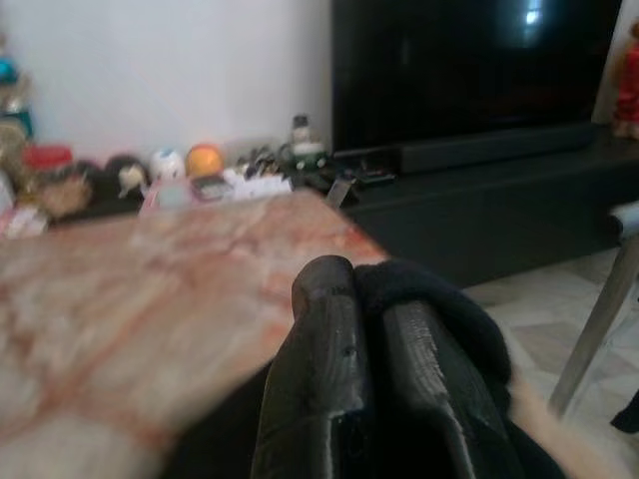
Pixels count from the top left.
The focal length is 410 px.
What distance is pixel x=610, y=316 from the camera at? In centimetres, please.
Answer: 38.3 cm
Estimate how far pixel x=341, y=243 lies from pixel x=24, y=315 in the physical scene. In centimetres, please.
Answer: 32.1 cm
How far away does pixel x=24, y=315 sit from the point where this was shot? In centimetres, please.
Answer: 37.1 cm
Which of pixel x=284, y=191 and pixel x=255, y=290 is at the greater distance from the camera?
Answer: pixel x=284, y=191
